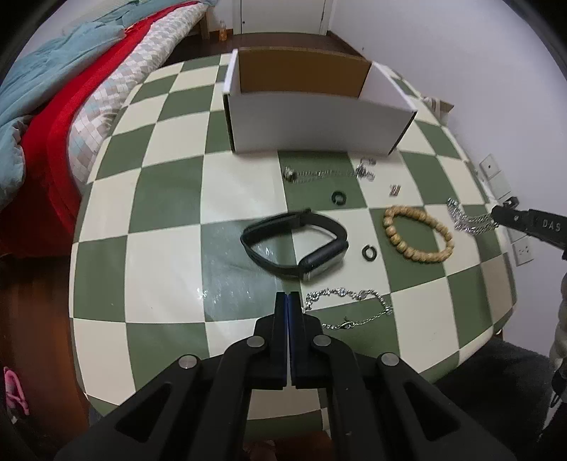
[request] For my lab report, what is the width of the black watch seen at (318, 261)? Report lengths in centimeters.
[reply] 7.5 centimeters, roughly.
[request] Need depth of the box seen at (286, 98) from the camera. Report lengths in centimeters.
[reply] It's 14.8 centimeters away.
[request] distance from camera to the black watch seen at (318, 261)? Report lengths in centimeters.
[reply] Somewhere near 14.0 centimeters.
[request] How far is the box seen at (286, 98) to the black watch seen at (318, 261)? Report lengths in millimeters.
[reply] It comes to 130 millimeters.
